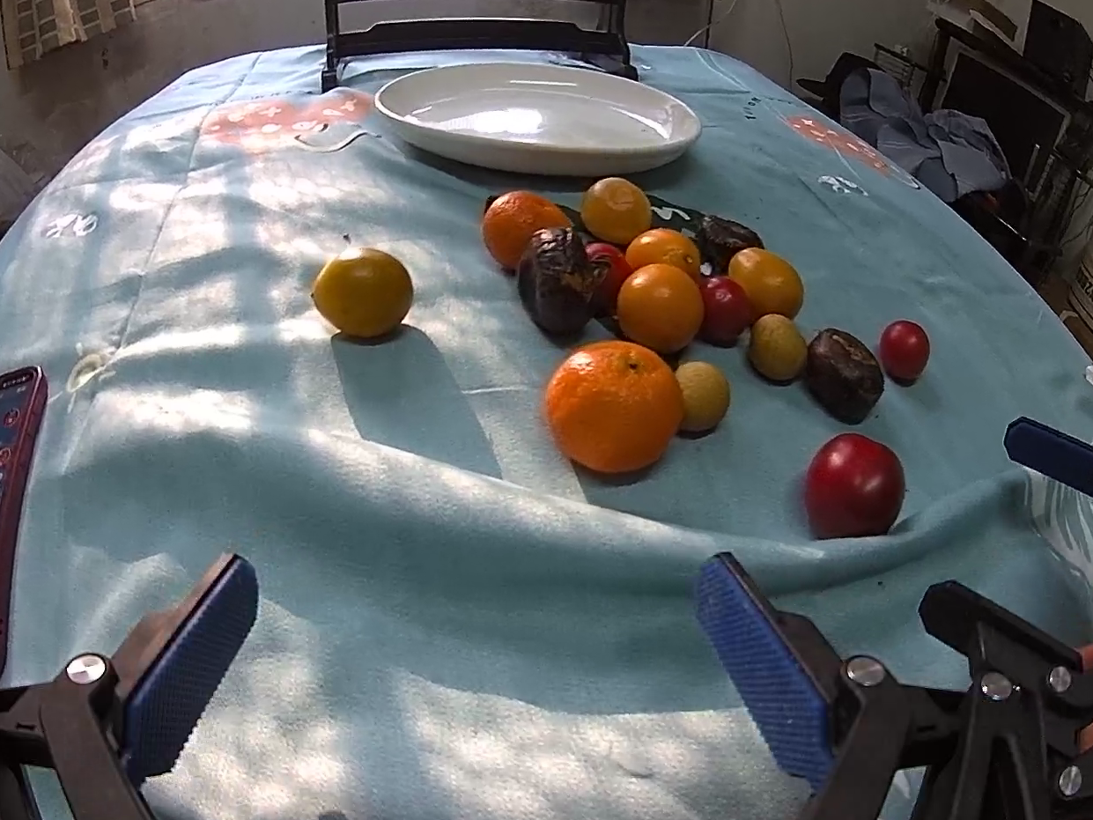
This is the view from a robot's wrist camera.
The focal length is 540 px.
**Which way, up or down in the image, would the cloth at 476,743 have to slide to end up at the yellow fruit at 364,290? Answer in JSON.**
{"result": "up"}

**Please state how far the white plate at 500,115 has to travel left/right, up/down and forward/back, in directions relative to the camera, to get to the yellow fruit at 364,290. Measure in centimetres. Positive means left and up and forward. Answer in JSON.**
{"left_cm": 6.6, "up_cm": -19.7, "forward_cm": -20.2}

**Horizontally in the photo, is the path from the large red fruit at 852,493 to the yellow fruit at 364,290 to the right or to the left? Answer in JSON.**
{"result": "left"}

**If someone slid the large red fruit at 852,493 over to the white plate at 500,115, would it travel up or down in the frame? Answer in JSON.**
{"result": "up"}

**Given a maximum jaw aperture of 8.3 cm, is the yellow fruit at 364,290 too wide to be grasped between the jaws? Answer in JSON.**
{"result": false}

